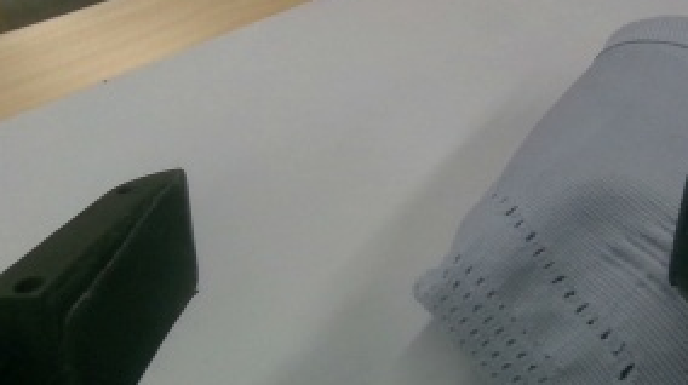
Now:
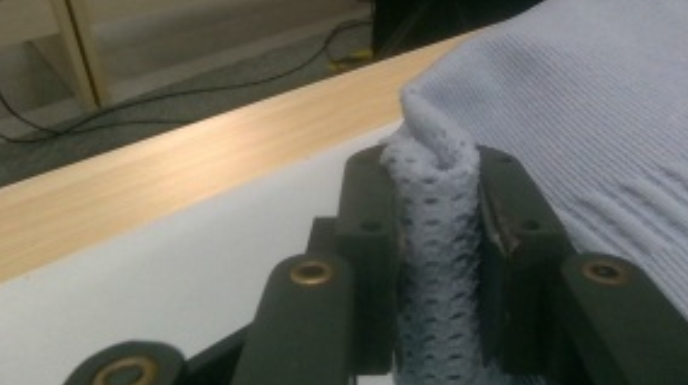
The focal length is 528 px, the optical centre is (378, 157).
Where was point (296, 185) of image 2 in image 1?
[73, 125]
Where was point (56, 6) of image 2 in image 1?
out of view
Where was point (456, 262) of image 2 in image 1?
moved
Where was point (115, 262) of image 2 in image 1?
out of view
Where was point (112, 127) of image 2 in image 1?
hidden
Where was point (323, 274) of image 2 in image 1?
on the gripper
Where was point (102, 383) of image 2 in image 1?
on the gripper
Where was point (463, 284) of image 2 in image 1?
moved
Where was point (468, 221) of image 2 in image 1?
moved
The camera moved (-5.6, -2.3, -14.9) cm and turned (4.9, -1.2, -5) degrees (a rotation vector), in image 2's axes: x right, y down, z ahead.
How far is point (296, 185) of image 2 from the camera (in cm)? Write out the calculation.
Same point in image 1: (73, 125)
Lens distortion: small
With the camera's turn undone = (73, 125) rotated by (-4.9, 1.2, 5) degrees = (91, 145)
Disparity in x = 91 - 296 = -205 px
Pixels from centre = 91 - 378 = -287 px
Depth = (focal length * move right - pixels from centre * move ahead) / disparity = (528 * (-5.6) - (-287) * (-14.9)) / (-205) = (-2956.8 - 4276.3) / (-205) = -7233.1 / (-205) = 35.3 cm
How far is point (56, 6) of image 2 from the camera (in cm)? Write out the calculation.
Same point in image 1: out of view, so can't triangulate
Depth ~ 119.8 cm
